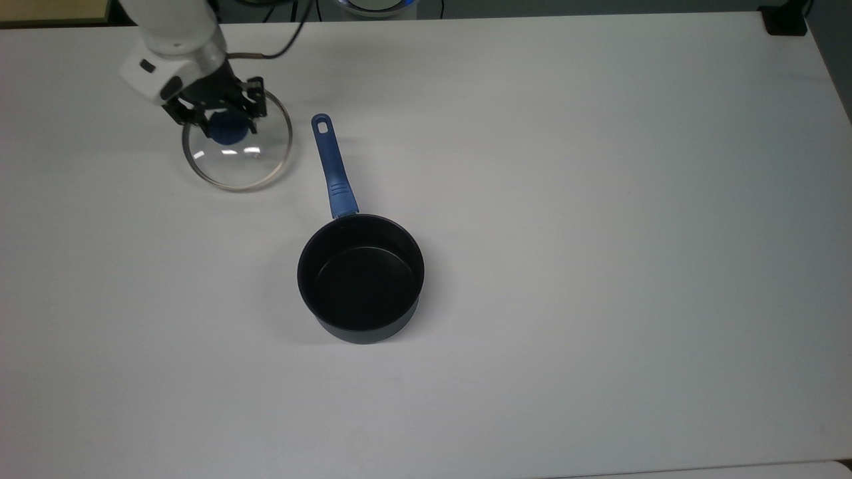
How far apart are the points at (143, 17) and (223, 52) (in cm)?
11.5
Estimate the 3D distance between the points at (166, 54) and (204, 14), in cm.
6.4
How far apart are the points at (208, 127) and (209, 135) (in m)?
0.012
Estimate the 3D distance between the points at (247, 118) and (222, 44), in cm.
15.6
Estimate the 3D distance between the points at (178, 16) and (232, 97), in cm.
18.8
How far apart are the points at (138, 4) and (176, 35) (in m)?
0.054
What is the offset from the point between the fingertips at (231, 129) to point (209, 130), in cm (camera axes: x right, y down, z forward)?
-3.0, 0.4, -1.1
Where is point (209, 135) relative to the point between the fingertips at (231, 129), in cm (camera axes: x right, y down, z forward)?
-2.8, 1.2, -1.4
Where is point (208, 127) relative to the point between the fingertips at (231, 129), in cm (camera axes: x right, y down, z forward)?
-2.8, 0.1, -2.0
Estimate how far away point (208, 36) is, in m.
0.688
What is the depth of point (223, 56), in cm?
73.1
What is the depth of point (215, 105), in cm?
82.8
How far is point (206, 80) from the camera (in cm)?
74.3
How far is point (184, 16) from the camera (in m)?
0.638
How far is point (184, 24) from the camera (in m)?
0.647
